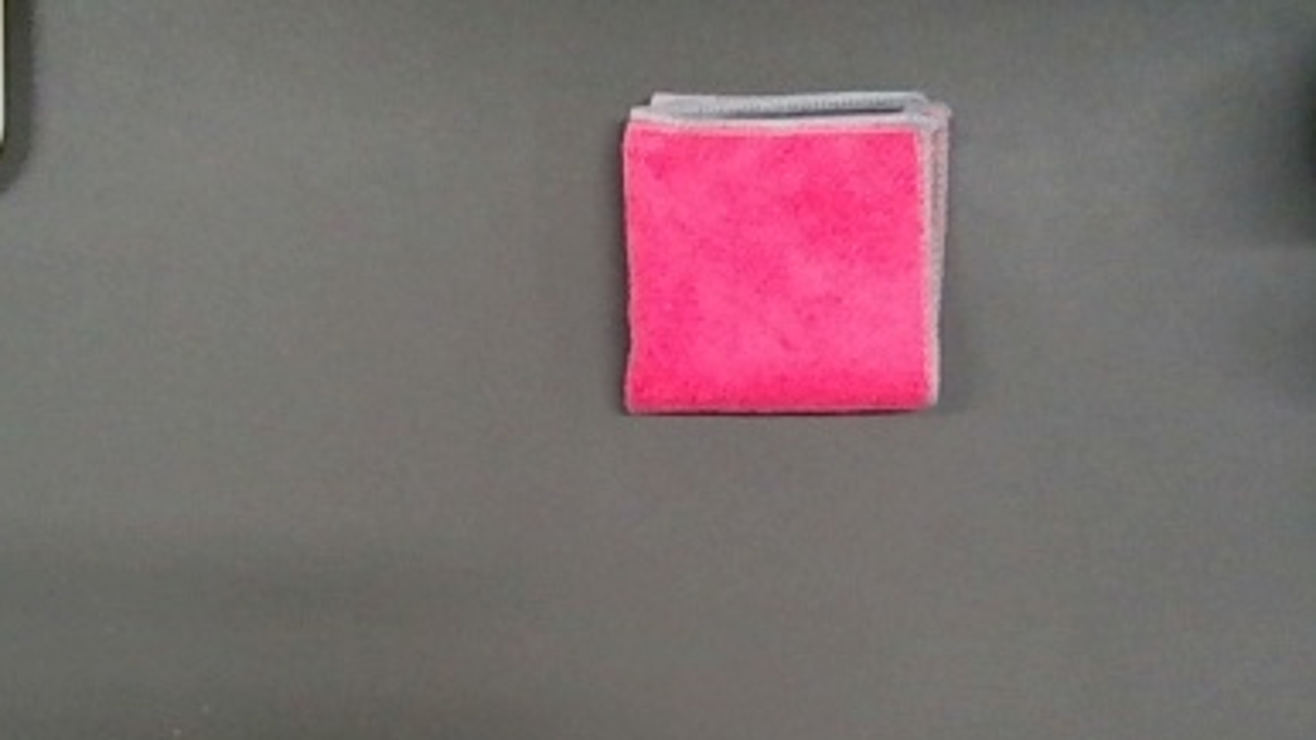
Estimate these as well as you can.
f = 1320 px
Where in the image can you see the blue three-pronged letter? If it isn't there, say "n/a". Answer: n/a
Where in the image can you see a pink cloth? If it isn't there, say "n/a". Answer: column 775, row 260
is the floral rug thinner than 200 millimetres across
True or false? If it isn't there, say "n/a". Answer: n/a
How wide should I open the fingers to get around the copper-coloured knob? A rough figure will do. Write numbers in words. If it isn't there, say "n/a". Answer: n/a
